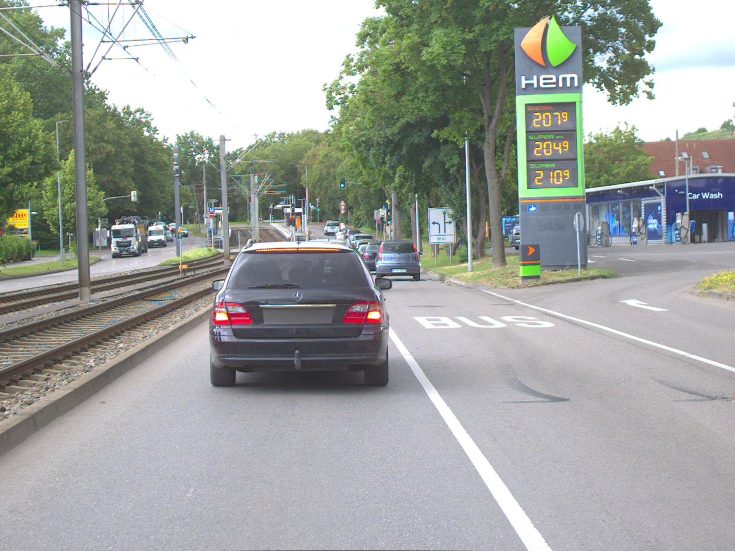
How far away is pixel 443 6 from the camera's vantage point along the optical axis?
51.8m

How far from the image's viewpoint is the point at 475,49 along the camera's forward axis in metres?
49.7

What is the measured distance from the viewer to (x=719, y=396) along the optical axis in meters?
15.3

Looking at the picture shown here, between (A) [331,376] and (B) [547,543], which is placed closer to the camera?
(B) [547,543]

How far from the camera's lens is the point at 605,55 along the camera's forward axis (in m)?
55.7

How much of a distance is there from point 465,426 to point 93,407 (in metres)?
3.50

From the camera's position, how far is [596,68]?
48715 millimetres

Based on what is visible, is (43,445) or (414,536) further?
(43,445)

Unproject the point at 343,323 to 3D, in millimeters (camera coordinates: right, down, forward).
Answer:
(-223, 433, 14475)

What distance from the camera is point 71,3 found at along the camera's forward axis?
37.1m

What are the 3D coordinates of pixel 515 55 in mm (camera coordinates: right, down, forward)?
(4909, -7252, 52346)

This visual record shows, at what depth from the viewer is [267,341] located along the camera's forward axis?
1444cm

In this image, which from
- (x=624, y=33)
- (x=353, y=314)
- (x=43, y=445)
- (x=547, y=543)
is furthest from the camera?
(x=624, y=33)

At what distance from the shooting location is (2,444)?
1071cm

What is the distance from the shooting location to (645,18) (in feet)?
173

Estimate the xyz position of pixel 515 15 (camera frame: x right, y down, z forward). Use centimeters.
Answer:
(477, -833, 5076)

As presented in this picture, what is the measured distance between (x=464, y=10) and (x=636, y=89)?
738 centimetres

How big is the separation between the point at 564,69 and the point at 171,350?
29.9 m

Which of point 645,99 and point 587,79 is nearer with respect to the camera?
point 587,79

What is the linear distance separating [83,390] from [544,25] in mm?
38513

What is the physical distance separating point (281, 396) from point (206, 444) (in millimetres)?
3888

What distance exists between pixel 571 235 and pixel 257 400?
34450mm

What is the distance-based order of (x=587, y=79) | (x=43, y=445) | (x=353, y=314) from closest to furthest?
1. (x=43, y=445)
2. (x=353, y=314)
3. (x=587, y=79)
